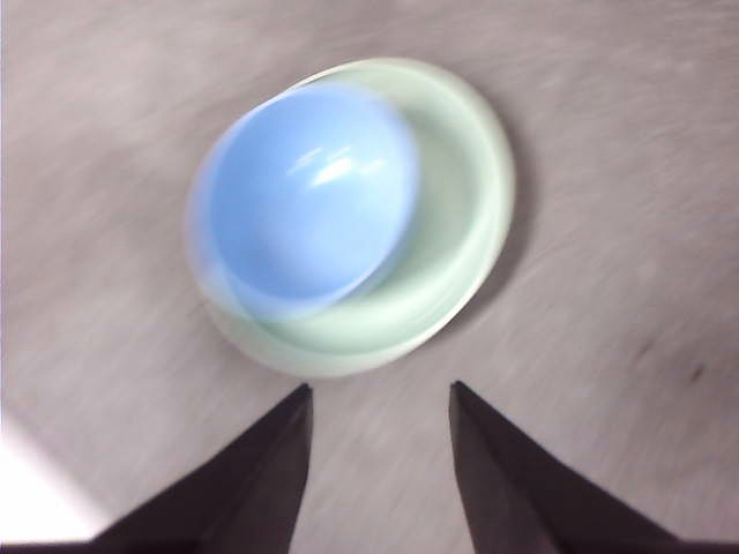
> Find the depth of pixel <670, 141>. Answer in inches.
Estimated at 10.9 in.
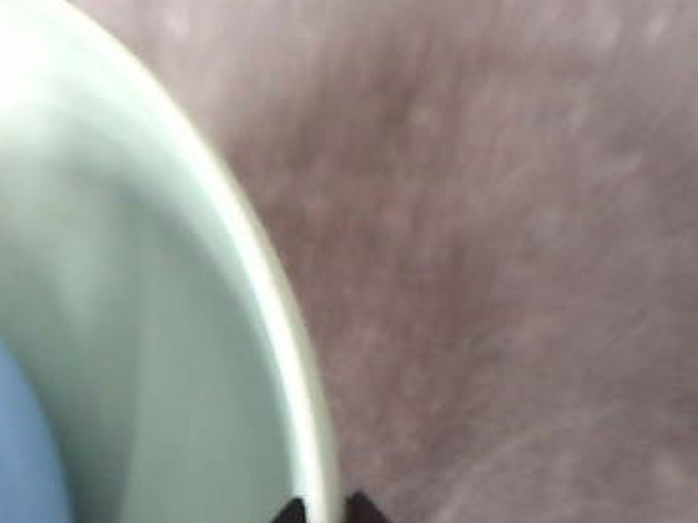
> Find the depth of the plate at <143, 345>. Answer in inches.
Estimated at 5.7 in.
